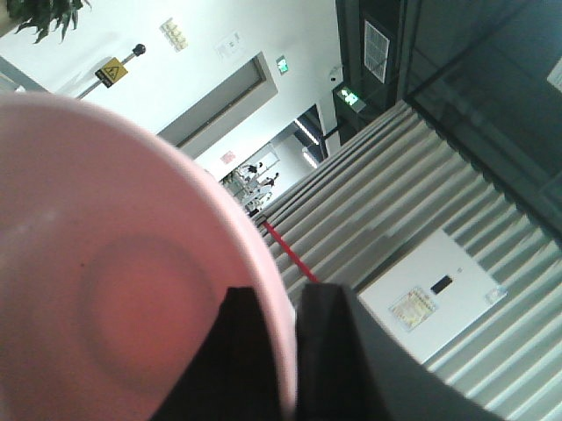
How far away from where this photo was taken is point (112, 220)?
5.87 inches

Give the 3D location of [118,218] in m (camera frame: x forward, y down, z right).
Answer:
(0.149, 0.006, -0.055)

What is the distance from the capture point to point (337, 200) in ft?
12.829

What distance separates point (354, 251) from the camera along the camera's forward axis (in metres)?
3.748

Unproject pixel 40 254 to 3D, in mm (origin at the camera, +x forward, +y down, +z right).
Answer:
(148, 19, -81)

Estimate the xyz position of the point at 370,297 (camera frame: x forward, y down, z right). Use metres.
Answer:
(2.915, 0.656, 0.617)

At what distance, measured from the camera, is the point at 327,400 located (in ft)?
0.254

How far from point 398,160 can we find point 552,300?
159.0cm

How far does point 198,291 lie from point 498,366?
3.603 metres

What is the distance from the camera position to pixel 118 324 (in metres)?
0.151

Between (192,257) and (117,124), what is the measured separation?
2.10 inches

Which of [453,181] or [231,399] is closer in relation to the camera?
[231,399]

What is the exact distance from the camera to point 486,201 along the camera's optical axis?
3.536m

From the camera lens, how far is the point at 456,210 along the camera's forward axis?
3598 mm

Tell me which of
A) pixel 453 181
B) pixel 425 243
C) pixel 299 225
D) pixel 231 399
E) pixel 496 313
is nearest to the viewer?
pixel 231 399

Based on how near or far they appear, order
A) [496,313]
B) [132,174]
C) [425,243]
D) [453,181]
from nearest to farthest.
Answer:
[132,174] → [425,243] → [496,313] → [453,181]

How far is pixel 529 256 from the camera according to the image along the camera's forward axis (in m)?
3.223

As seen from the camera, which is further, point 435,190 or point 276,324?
point 435,190

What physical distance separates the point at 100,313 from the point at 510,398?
3.672m

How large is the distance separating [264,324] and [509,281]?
3602 millimetres

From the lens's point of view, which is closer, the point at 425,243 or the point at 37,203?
the point at 37,203

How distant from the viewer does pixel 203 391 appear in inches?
2.92

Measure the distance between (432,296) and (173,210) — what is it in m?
2.934
